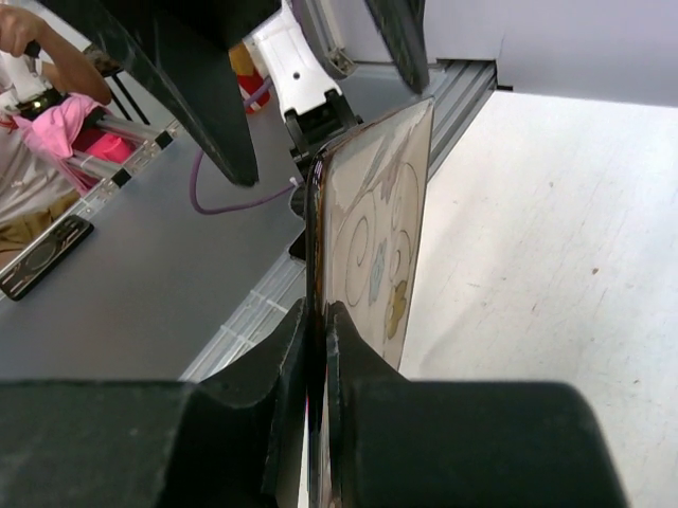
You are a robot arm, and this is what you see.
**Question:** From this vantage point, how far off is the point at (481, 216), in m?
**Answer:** Approx. 0.464 meters.

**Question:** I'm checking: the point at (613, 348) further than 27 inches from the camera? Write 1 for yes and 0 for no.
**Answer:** 0

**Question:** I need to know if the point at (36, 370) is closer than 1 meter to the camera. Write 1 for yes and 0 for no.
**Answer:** 1

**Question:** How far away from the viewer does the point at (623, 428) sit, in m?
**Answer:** Approx. 0.304 meters.

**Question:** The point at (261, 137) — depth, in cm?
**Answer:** Approx. 71.5 centimeters.

